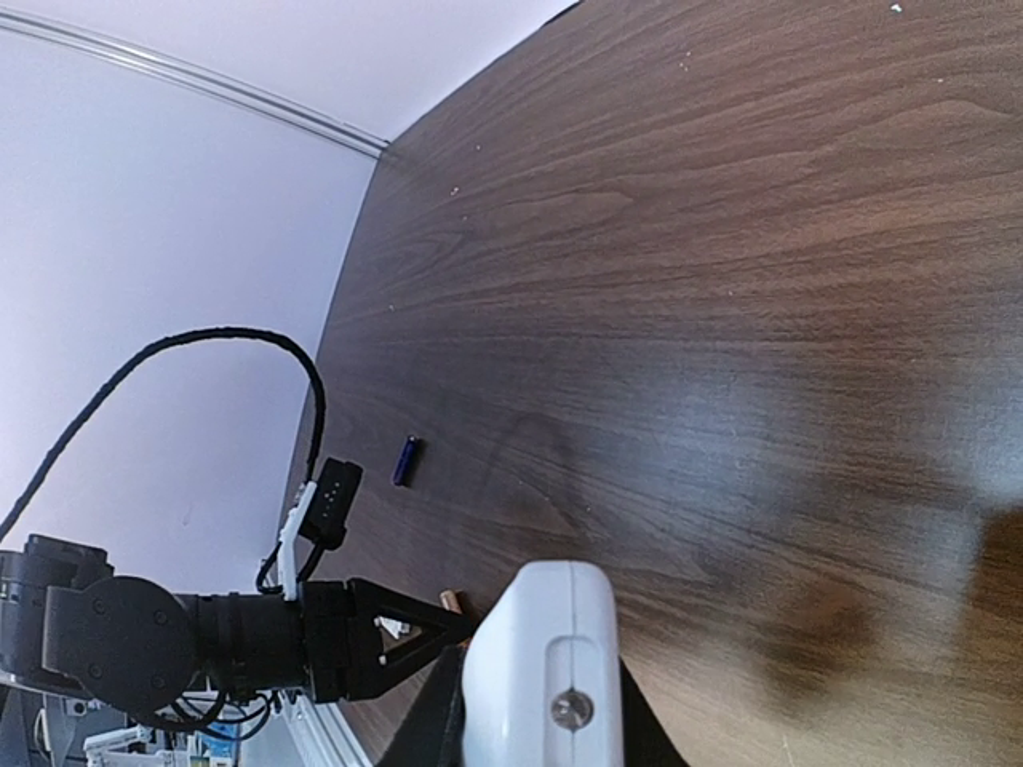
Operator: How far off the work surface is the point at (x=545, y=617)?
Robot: Approx. 14.6 cm.
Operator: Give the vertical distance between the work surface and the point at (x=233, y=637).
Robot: Approx. 14.5 cm.
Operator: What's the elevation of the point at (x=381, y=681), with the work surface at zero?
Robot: Approx. 6.9 cm.
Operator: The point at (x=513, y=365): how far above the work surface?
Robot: Approx. 0.0 cm.
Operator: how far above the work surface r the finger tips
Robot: Approx. 12.7 cm.
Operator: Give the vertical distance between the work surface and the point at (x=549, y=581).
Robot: Approx. 14.4 cm.
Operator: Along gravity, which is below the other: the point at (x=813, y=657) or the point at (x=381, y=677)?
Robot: The point at (x=813, y=657).
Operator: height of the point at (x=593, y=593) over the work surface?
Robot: Approx. 13.9 cm.
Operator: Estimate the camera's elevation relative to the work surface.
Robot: Approx. 19.4 cm.
